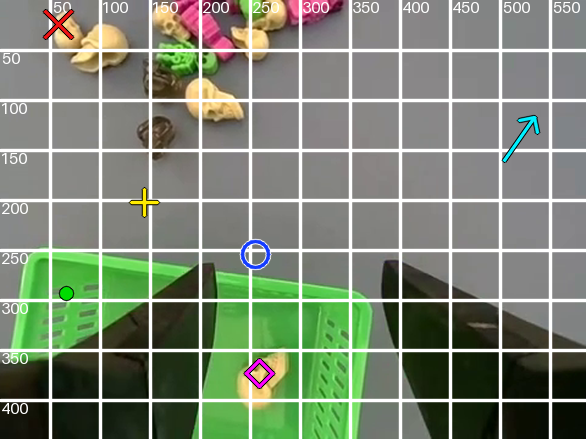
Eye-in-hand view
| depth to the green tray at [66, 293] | 19cm |
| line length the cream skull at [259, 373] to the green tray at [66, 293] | 10cm |
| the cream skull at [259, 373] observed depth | 20cm |
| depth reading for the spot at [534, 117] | 23cm |
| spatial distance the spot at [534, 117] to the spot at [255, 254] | 17cm |
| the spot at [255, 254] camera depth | 22cm |
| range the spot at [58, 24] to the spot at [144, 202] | 12cm |
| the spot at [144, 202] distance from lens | 22cm |
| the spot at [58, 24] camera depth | 22cm |
